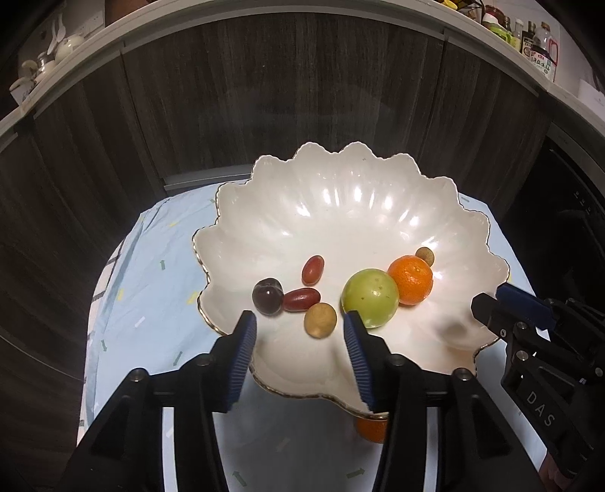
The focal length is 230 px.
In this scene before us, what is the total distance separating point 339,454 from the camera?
13.2 centimetres

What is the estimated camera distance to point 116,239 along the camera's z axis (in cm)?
57.2

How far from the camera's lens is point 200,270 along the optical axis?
0.232 meters

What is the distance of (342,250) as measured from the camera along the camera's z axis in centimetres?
24.9

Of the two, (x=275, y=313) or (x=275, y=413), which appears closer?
(x=275, y=413)

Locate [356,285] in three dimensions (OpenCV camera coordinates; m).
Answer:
(0.044, 0.021, 0.176)

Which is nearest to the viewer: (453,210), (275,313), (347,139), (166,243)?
(275,313)

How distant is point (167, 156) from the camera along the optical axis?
403 mm

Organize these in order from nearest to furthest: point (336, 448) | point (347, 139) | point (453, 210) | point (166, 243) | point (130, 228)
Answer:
point (336, 448) < point (453, 210) < point (166, 243) < point (347, 139) < point (130, 228)

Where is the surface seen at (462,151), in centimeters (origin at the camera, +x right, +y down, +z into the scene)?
(39.6, -25.8, 42.1)

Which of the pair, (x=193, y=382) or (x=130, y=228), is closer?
(x=193, y=382)

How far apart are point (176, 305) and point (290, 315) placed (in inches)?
4.57

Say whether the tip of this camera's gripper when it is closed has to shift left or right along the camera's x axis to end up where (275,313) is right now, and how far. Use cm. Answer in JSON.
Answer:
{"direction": "left", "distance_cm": 2.1}

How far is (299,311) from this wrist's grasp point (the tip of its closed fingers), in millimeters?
68

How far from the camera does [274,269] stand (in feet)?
0.752

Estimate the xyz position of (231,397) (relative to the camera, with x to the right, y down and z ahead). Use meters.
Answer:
(-0.022, 0.045, 0.063)

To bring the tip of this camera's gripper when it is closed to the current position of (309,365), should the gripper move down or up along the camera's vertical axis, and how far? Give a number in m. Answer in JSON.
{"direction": "down", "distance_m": 0.046}

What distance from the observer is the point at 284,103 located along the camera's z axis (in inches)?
13.81

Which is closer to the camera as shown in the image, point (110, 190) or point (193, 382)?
point (193, 382)

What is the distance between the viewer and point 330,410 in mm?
156

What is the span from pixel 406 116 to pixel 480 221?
30.2cm

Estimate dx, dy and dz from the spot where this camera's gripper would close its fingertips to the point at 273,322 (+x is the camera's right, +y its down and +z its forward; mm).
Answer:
(-21, 19, 59)

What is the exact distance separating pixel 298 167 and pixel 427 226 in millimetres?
169

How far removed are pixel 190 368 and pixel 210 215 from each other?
248 mm

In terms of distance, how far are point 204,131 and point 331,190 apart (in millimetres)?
294

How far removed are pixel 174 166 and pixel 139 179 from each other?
107 millimetres

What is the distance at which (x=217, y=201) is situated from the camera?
0.202m
